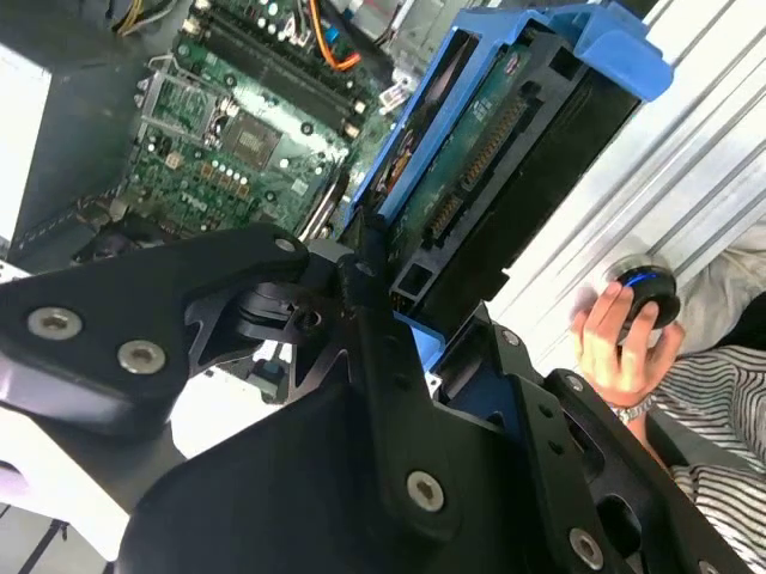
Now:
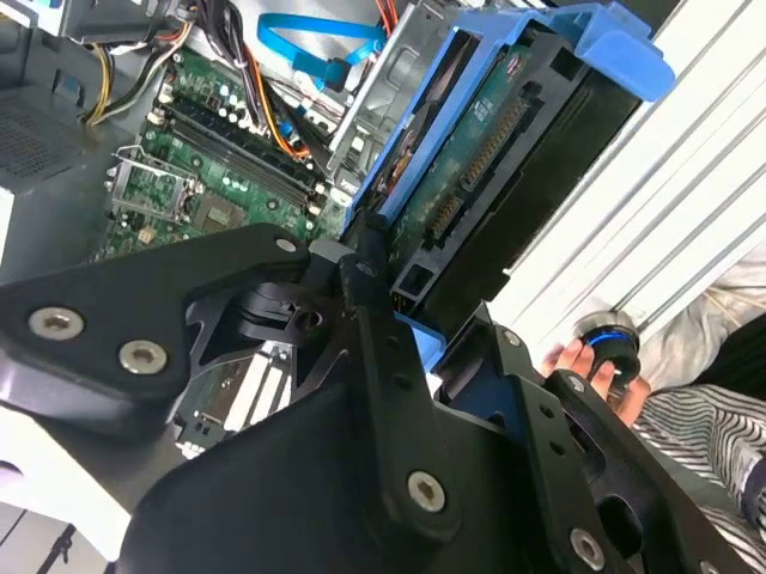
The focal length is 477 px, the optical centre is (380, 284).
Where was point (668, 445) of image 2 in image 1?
[687, 416]
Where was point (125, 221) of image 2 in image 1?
[152, 144]
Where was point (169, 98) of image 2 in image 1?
[206, 4]
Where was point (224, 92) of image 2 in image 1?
[264, 1]
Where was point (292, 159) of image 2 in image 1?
[333, 74]
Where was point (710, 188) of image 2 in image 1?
[758, 118]
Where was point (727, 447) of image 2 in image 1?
[751, 408]
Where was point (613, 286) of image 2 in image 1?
[651, 226]
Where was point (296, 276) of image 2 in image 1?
on the gripper
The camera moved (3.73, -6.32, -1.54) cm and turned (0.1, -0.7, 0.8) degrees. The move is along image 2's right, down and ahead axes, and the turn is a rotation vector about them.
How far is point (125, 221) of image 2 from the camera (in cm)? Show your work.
Match in image 1: (152, 144)
Lens distortion: small
Without the rotation = (152, 144) rotated by (-0.1, 0.7, -0.8) degrees = (157, 149)
Disparity in y = 149 − 221 = -72 px
Pixels from centre = 149 − 284 = -135 px
Depth = (focal length × move down − pixels from centre × move ahead) ÷ disparity = (477 × (-6.32) − (-135) × (-1.54)) ÷ (-72) = (-3014.64 − 207.9) ÷ (-72) = -3222.54 ÷ (-72) = 44.8 cm
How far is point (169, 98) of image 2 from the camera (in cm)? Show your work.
Match in image 1: (206, 4)
Lens distortion: small
Without the rotation = (206, 4) rotated by (-0.1, 0.7, -0.8) degrees = (209, 9)
Disparity in y = 9 − 98 = -89 px
Pixels from centre = 9 − 284 = -275 px
Depth = (focal length × move down − pixels from centre × move ahead) ÷ disparity = (477 × (-6.32) − (-275) × (-1.54)) ÷ (-89) = (-3014.64 − 423.5) ÷ (-89) = -3438.14 ÷ (-89) = 38.6 cm
